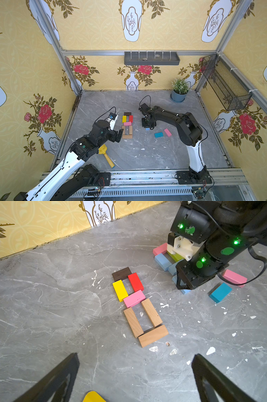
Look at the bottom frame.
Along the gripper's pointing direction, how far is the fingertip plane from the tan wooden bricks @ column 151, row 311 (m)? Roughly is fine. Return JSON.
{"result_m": 0.20}
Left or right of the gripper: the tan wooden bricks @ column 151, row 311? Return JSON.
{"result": "right"}
